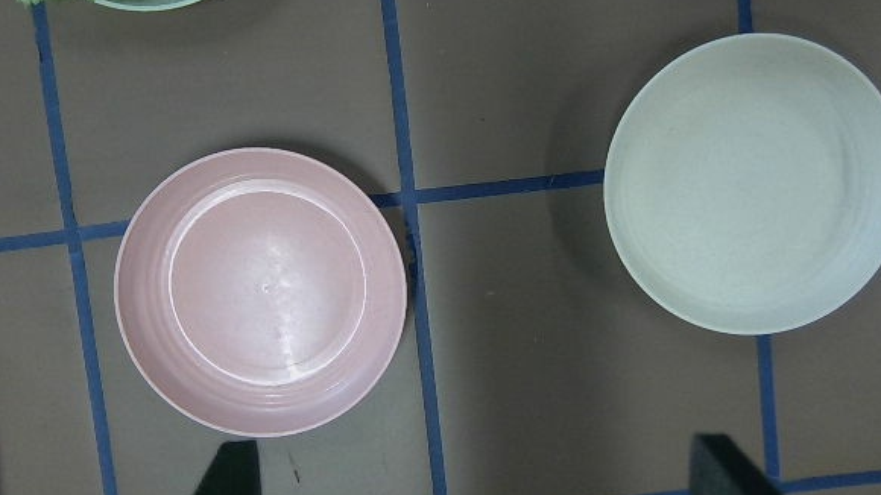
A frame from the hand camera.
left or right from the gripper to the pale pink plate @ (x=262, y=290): left
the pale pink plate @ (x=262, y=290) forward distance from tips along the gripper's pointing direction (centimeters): 34.1
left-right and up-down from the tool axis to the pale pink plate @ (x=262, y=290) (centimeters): 12.5 left / 4.6 down
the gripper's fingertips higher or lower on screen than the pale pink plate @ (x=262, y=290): lower
